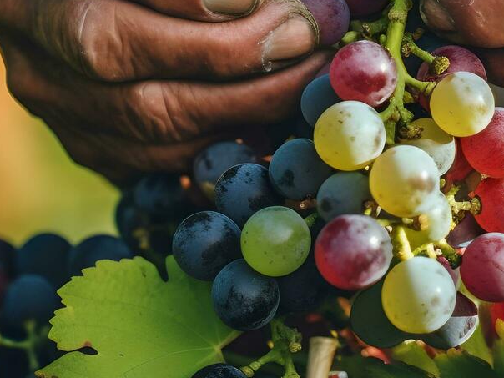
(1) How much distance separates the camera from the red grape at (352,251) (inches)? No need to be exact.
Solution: Looks like 14in.
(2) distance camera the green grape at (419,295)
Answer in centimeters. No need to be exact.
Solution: 35cm from the camera.
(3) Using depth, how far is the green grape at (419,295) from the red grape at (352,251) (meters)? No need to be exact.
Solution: Somewhere around 0.02m.
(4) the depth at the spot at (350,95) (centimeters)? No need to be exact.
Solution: 38cm.
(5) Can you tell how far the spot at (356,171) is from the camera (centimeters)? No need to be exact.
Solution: The camera is 37cm from the spot at (356,171).
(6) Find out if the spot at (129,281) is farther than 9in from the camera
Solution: Yes
